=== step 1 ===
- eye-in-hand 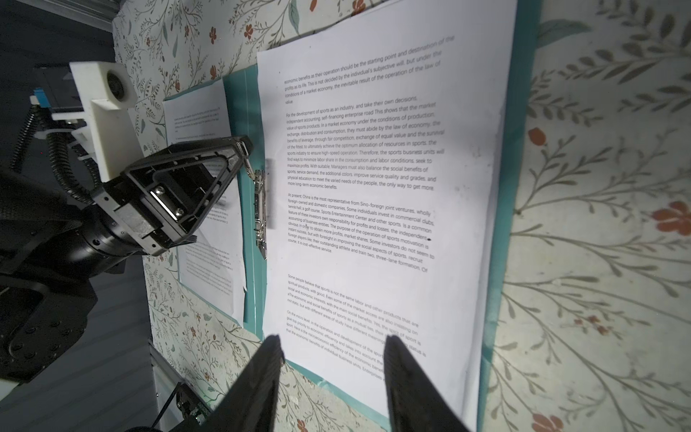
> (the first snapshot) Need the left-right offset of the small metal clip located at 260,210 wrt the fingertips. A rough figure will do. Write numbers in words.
left seventy-six millimetres
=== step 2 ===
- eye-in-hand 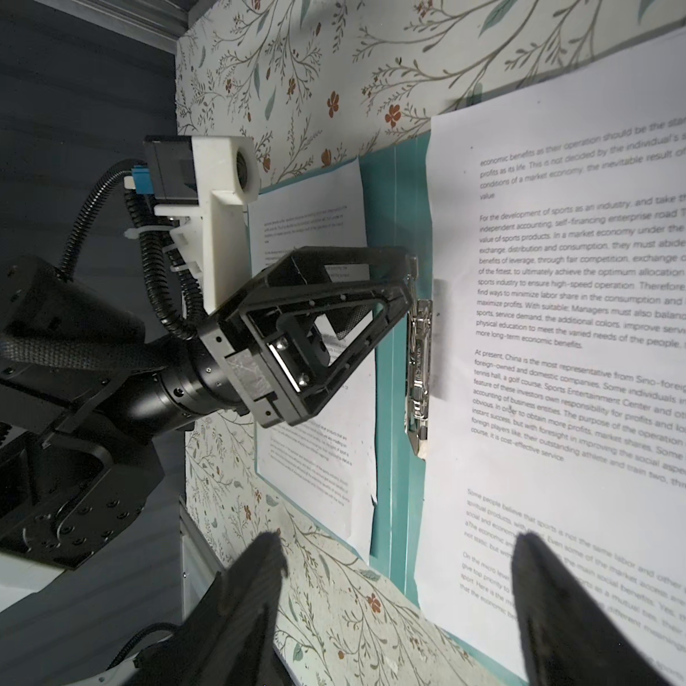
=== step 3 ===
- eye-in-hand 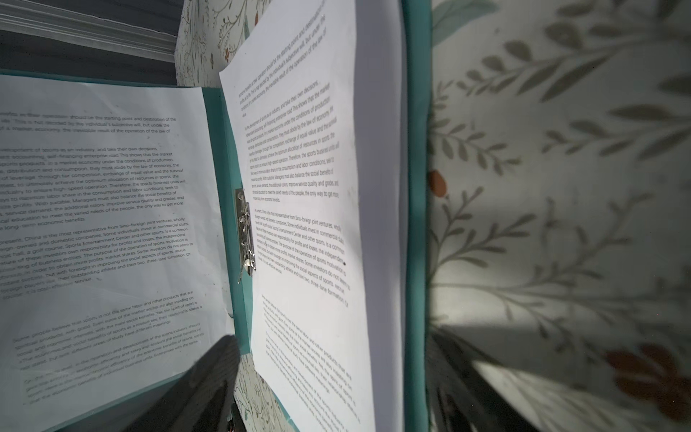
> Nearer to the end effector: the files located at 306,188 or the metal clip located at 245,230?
the files
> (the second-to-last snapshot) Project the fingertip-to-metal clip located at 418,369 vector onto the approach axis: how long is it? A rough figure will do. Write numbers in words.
one hundred sixty-three millimetres
